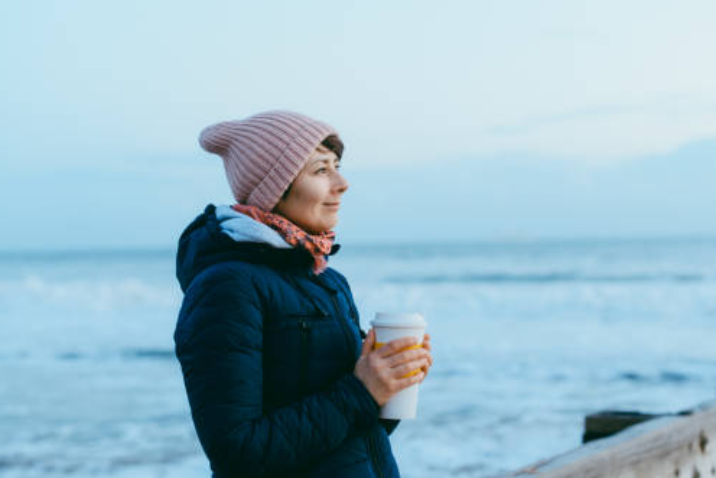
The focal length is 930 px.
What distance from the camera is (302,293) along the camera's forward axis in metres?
1.69

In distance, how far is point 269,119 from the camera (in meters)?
1.81

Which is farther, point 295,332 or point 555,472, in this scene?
point 555,472

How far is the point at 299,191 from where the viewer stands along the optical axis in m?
1.78

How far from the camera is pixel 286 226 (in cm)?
171

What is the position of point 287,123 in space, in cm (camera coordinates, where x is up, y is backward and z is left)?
(22, -178, 13)

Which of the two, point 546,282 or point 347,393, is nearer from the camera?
point 347,393

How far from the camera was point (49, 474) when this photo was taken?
7480mm

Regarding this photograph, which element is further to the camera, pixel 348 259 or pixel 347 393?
pixel 348 259

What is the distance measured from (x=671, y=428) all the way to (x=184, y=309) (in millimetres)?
2160

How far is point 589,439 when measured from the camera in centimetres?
346

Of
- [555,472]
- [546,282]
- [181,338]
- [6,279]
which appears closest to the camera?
[181,338]

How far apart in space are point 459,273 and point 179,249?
1796 inches

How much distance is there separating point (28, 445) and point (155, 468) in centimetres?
174

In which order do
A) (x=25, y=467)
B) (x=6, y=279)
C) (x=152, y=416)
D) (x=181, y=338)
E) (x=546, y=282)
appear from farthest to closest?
(x=6, y=279), (x=546, y=282), (x=152, y=416), (x=25, y=467), (x=181, y=338)

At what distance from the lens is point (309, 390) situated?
1660mm

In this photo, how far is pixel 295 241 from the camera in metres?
1.69

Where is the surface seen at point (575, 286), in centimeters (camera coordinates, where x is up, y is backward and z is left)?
(-183, -3556, -836)

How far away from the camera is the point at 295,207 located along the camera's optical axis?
178 cm

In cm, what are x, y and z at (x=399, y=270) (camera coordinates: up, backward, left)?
(-180, -5248, -233)

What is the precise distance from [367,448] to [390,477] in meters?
0.09

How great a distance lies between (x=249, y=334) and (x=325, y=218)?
1.11 feet

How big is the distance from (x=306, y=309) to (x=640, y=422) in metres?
2.13
